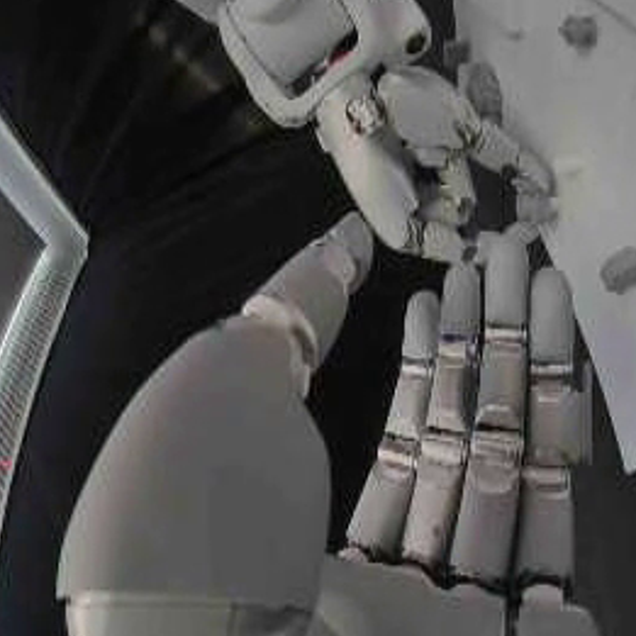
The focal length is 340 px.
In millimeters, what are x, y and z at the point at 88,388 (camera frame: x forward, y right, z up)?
(1042, -842, -186)

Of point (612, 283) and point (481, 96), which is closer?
point (612, 283)

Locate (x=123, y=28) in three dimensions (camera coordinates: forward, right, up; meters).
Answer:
(0.997, -0.749, 0.914)

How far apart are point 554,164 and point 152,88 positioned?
149.8cm

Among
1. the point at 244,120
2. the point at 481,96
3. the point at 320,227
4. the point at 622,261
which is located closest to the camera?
the point at 622,261

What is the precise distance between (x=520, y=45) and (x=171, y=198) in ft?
5.123

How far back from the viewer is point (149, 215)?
4.804 feet

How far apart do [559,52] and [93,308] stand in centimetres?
155.7

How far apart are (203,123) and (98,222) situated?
26.50 inches

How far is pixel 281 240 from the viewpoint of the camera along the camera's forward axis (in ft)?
3.713

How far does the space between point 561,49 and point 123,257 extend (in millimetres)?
1590

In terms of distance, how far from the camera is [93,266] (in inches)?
55.18

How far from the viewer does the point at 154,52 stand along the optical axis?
1107 millimetres

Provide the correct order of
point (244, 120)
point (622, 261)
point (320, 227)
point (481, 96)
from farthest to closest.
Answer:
point (244, 120), point (320, 227), point (481, 96), point (622, 261)

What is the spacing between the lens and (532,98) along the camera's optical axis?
0.199 metres

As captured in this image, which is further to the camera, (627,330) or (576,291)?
(576,291)

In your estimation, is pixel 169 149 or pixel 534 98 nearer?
pixel 534 98

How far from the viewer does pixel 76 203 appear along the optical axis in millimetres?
1361

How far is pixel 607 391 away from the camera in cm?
15.7

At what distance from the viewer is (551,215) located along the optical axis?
202 millimetres

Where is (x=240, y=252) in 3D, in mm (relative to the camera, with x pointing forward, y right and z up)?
(1154, -273, 189)

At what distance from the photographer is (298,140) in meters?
1.444

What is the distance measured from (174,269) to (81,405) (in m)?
0.537
